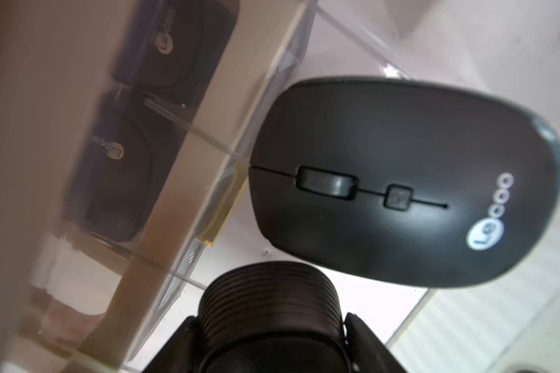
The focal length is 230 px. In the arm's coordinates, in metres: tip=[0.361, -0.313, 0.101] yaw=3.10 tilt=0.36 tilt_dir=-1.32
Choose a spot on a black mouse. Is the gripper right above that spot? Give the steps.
Black mouse: pixel (407, 179)
Spot straight below the gripper: (270, 330)
Error right in the image ~ 0.042 m
Error up in the image ~ 0.059 m
Image right, in the arm's axes = (cos(yaw), sin(yaw)) = (cos(3.10), sin(3.10)) = (-0.999, 0.042)
Image up, in the arm's axes = (-sin(yaw), cos(yaw)) = (-0.042, -0.999)
Move = error right * image right + error up * image up = 0.042 * (-0.999, 0.042) + 0.059 * (-0.042, -0.999) = (-0.044, -0.057) m
New position = tip + move = (0.361, -0.313) + (-0.044, -0.057) = (0.317, -0.370) m
Length of the move = sqrt((-0.044)**2 + (-0.057)**2) = 0.072 m
Lined up (within 0.02 m)? 0.072 >= 0.02, so no
